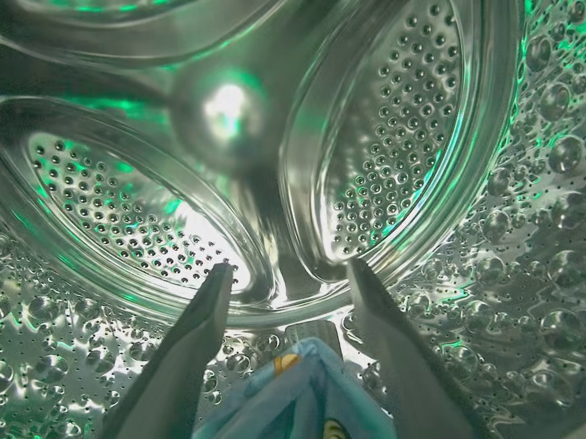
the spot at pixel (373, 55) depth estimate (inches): 9.2
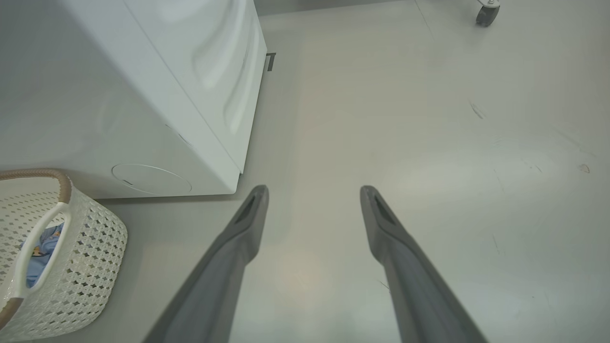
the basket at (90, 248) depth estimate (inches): 13.0
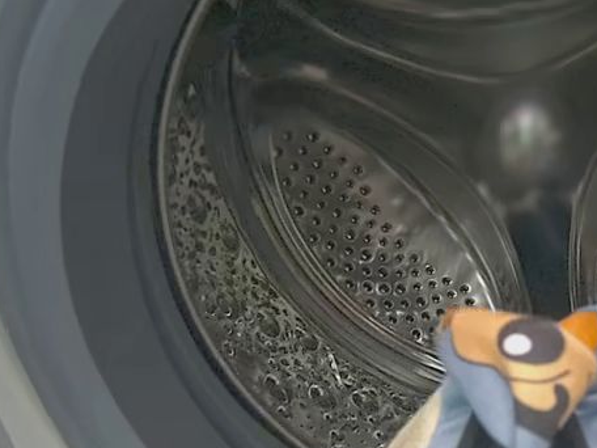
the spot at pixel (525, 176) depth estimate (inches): 18.9
